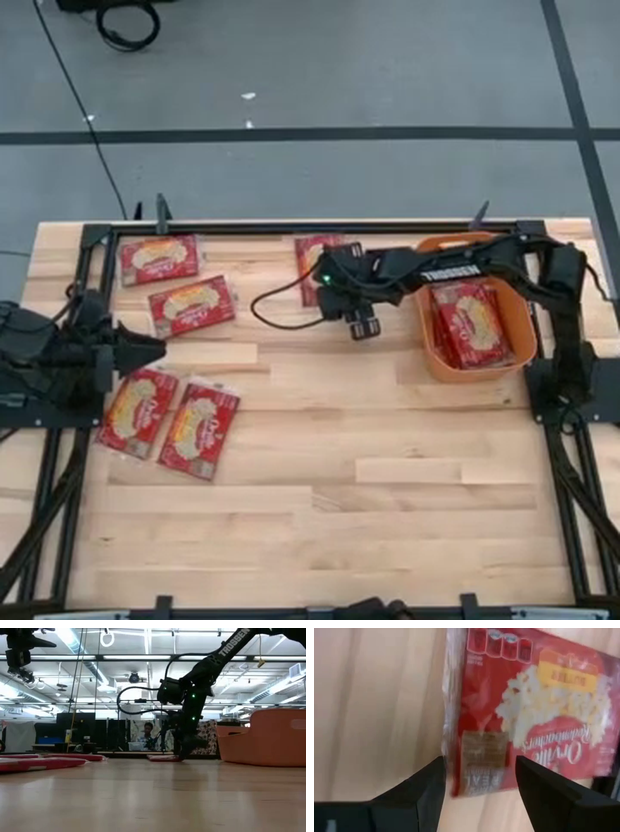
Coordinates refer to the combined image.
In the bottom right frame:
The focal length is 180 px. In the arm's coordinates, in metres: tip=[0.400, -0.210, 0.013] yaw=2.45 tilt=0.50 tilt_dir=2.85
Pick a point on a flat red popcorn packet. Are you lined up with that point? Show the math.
Flat red popcorn packet: pixel (535, 718)
Spot straight below the gripper: (480, 761)
Gap right in the image ≈ 0.041 m
Gap up in the image ≈ 0.025 m
Image right, in the arm's axes = (cos(yaw), sin(yaw)) = (cos(2.45), sin(2.45)) = (-0.770, 0.638)
Image up, in the arm's axes = (-sin(yaw), cos(yaw)) = (-0.638, -0.770)
Move = gap right × image right + gap up × image up = 0.041 × (-0.770, 0.638) + 0.025 × (-0.638, -0.770) = (-0.048, 0.007) m
New position = tip + move = (0.400, -0.210) + (-0.048, 0.007) = (0.352, -0.203) m
Length of the move = √((-0.048)² + 0.007²) = 0.049 m
Lined up (within 0.02 m)? 0.049 ≥ 0.02, so no
